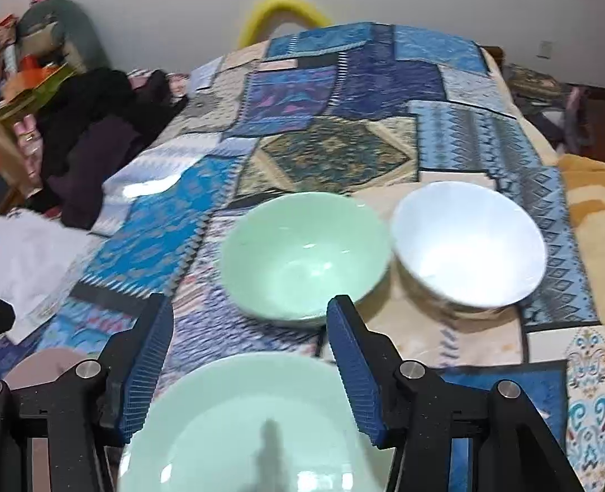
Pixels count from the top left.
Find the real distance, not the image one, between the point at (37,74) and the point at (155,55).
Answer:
0.587 metres
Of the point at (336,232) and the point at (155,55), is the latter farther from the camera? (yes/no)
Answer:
yes
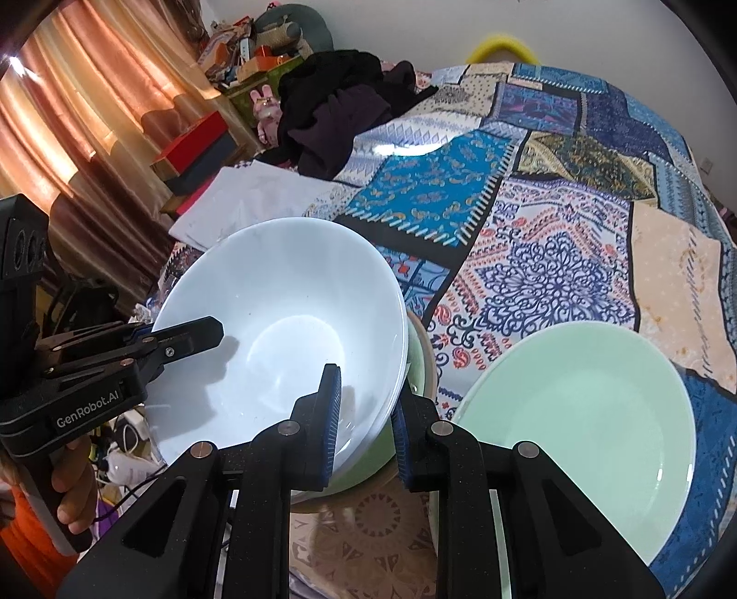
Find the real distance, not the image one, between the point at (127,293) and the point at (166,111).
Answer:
1.051 metres
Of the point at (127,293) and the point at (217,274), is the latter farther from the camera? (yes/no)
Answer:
no
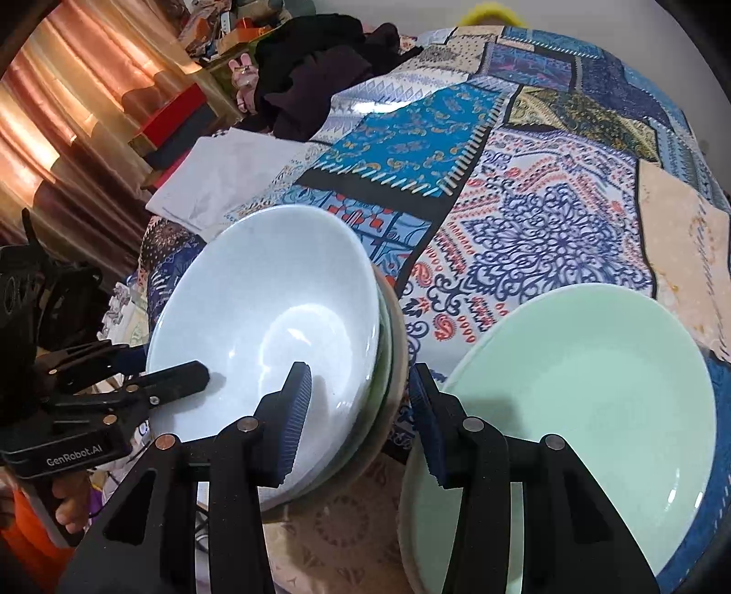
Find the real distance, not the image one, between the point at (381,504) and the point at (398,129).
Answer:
0.332 metres
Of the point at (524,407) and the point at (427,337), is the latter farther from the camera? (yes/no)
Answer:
yes
